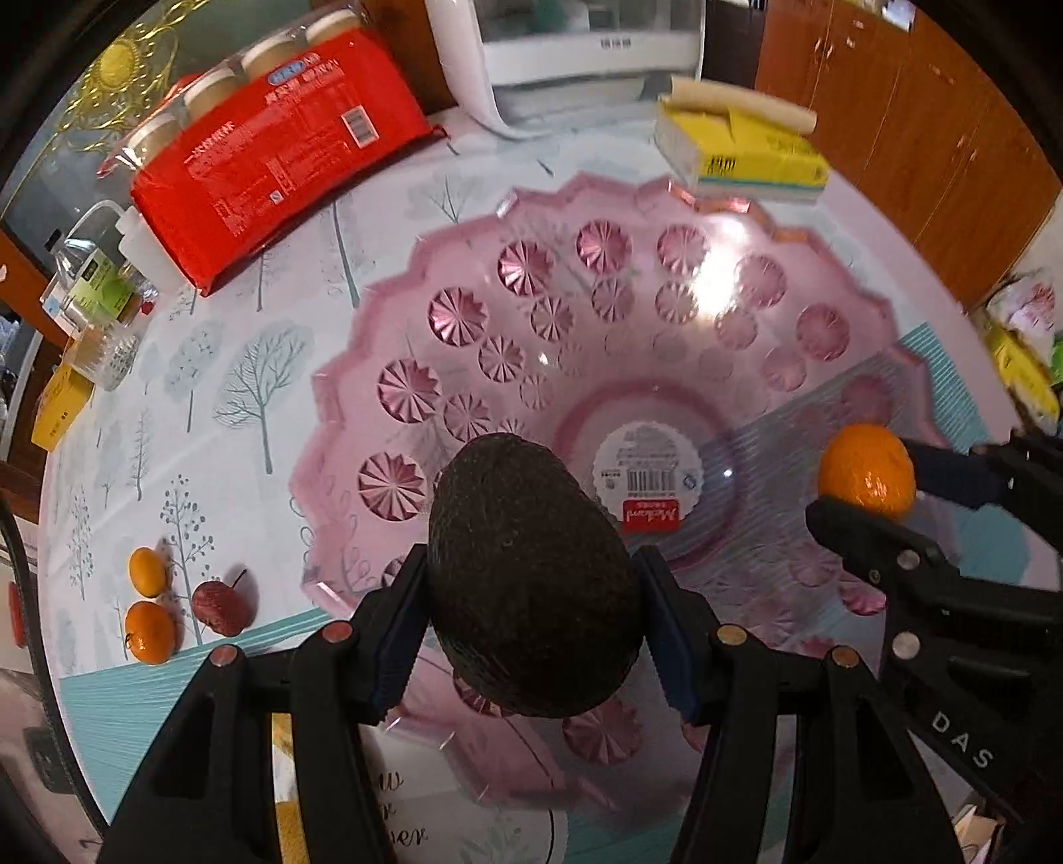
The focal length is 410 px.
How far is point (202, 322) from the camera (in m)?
0.284
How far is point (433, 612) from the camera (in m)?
0.096
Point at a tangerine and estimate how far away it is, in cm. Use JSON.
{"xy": [865, 466], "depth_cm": 9.8}
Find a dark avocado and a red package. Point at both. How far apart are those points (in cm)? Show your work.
Dark avocado: at (537, 607), depth: about 8.1 cm
Red package: at (289, 157), depth: about 24.8 cm
Difference in the image plane: about 36.6 cm
Depth difference = 24.8 - 8.1 = 16.7 cm
Straight-line distance = sqrt(difference in the image plane^2 + depth difference^2) = sqrt(36.6^2 + 16.7^2) = 40.2 cm
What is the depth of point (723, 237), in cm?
17.5
